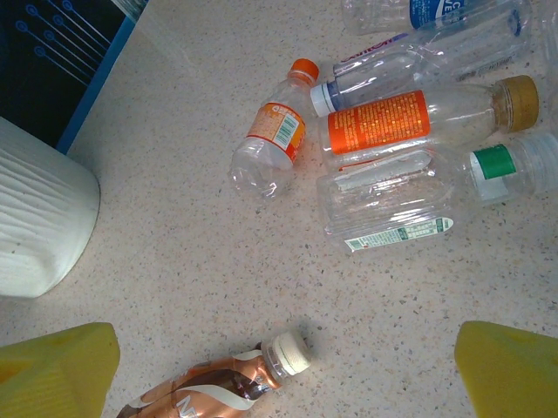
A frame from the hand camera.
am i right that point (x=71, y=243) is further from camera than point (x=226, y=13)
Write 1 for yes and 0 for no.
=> 0
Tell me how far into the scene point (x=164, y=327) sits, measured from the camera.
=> 361mm
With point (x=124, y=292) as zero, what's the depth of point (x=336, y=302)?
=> -123mm
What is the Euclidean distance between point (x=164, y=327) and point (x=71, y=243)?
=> 205mm
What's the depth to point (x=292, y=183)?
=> 355mm
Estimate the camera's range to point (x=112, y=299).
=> 414mm
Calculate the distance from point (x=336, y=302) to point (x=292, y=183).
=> 131mm
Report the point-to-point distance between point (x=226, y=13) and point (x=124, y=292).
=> 448mm
